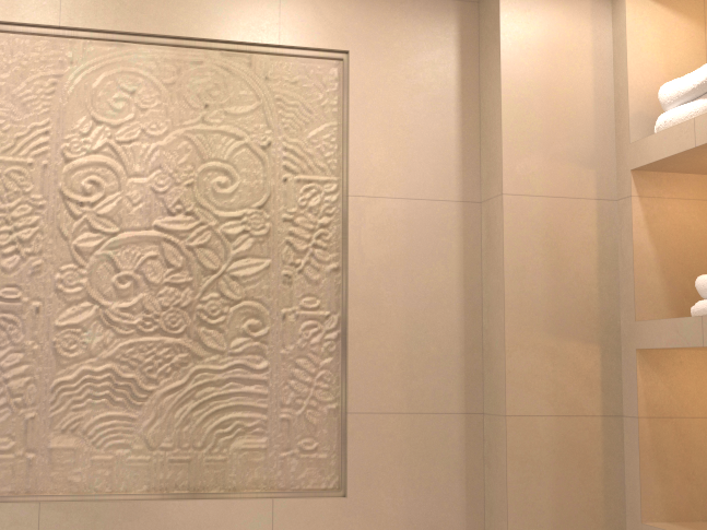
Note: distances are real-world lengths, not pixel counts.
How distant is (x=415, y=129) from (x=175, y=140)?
733 millimetres

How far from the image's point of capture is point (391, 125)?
295cm

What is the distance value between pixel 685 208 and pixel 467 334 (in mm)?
744

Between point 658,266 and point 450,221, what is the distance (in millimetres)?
613

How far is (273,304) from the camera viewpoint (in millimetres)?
2820

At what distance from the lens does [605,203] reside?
296cm

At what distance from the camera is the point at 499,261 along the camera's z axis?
2869mm

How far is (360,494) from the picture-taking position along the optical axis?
281cm

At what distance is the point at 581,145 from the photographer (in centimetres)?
296

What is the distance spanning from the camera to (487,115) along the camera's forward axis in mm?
2985

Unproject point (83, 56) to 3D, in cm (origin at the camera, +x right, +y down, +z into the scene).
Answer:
(-78, -60, 273)

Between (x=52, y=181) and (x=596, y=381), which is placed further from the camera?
(x=596, y=381)

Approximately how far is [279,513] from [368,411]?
0.39 metres

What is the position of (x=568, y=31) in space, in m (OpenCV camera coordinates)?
(0.65, -0.71, 2.99)

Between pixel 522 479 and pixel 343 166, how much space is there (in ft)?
3.42

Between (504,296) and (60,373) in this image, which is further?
(504,296)

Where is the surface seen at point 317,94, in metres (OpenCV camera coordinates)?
(-0.11, -0.52, 2.92)

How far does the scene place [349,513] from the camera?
9.16 ft

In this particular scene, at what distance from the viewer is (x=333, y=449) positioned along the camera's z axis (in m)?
2.83

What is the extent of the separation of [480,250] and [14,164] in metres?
1.40
